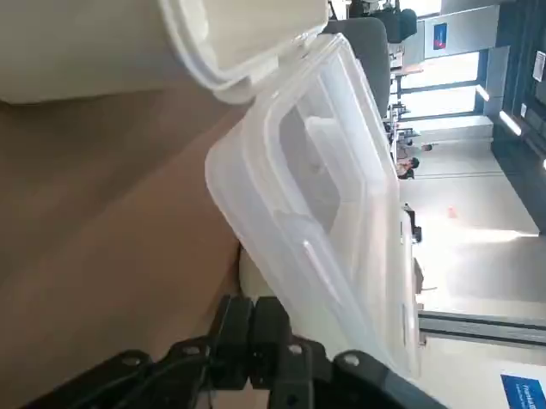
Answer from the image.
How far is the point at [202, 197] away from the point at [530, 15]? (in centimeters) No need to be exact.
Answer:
Just about 668 cm.
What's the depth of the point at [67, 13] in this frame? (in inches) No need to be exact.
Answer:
Roughly 4 in.
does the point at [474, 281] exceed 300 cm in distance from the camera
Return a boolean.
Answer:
True
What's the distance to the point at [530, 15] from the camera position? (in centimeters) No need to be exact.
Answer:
It's 492 cm away.
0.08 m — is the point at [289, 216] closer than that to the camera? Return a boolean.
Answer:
False
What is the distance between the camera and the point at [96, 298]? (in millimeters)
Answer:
The point at [96, 298] sits about 183 mm away.
